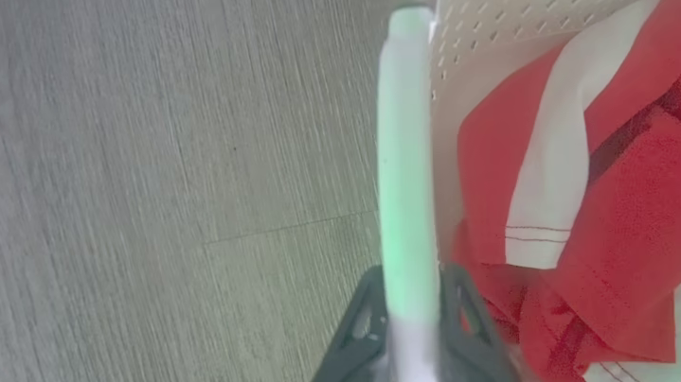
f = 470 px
Who is nearer to the camera, the surface at (371, 203) or the surface at (476, 170)? Tell me briefly.

The nearer one is the surface at (476, 170).

What distance separates the surface at (221, 258) from the camera? A rough figure will do. Tell me briefly.

I'd estimate 0.27m.

What's the z-distance of the surface at (171, 122) from the camera? A rough figure will do. Tell me briefly.

Around 0.27m.

